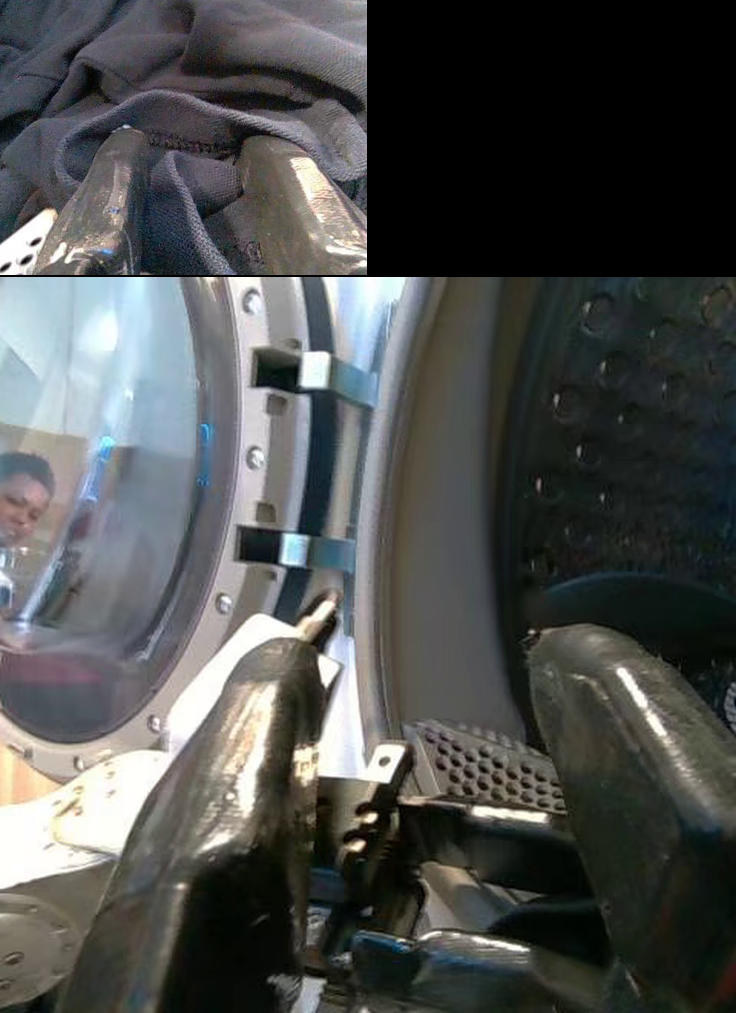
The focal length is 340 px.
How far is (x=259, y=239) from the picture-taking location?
8.1cm

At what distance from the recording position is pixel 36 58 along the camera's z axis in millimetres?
151

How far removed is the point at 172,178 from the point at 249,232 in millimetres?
24

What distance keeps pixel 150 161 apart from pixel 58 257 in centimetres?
4.8

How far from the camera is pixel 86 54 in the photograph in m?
0.129

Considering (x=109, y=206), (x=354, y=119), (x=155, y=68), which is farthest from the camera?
(x=155, y=68)

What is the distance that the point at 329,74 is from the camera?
0.294 ft

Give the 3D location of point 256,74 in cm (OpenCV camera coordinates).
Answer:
(2.2, -1.9, 10.5)

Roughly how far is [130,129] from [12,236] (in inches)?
2.59

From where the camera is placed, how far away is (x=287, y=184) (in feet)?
0.215

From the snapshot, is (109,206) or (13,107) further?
(13,107)

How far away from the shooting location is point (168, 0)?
0.129m

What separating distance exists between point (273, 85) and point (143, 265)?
0.063 meters

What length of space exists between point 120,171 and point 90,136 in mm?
38

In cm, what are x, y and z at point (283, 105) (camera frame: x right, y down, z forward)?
(3.0, -1.0, 10.4)

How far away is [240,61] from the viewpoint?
4.12 inches

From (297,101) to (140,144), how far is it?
49 mm

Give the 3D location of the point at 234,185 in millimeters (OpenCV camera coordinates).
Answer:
(14, 13, 93)

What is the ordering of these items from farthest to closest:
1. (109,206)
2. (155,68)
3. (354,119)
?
(155,68) → (354,119) → (109,206)

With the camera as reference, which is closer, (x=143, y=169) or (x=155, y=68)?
(x=143, y=169)

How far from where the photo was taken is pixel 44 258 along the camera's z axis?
53 mm

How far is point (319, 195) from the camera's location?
6.2 cm
